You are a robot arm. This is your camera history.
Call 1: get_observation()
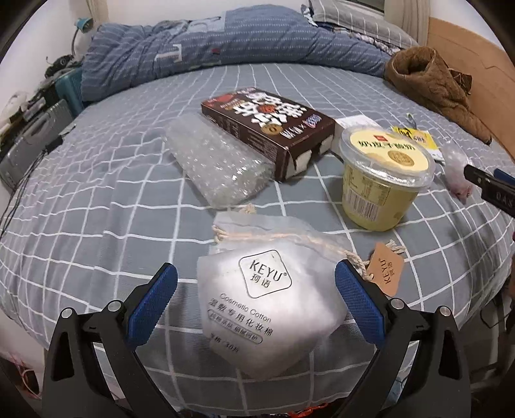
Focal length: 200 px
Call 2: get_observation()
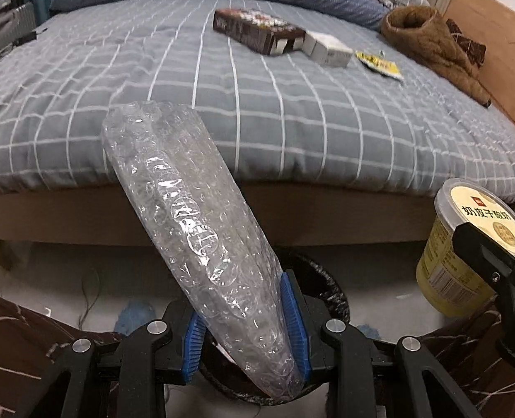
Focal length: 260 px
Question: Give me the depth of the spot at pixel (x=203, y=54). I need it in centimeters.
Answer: ~31.2 centimetres

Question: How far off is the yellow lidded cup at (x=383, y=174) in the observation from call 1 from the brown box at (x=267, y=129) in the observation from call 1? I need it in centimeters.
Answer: ~11.7 centimetres

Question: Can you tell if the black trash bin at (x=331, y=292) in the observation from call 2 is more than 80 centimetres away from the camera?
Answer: nope

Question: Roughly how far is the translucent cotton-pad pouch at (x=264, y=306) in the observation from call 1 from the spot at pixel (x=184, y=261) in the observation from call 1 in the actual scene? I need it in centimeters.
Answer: ~7.7 centimetres

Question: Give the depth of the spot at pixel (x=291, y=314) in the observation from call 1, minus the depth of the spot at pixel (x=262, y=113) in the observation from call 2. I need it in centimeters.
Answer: -17.1 centimetres

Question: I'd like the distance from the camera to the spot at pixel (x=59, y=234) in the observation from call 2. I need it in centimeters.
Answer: ~37.2 centimetres

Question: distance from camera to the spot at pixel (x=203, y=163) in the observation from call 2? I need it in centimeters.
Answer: ~11.8 centimetres

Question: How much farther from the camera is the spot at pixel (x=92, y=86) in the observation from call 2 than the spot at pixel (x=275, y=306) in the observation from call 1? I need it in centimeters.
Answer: 14.5 centimetres

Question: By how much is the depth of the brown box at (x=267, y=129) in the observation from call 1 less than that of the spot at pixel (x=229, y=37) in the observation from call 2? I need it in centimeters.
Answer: 19.9 centimetres

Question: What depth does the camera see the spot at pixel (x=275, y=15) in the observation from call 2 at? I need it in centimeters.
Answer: ~61.8 centimetres

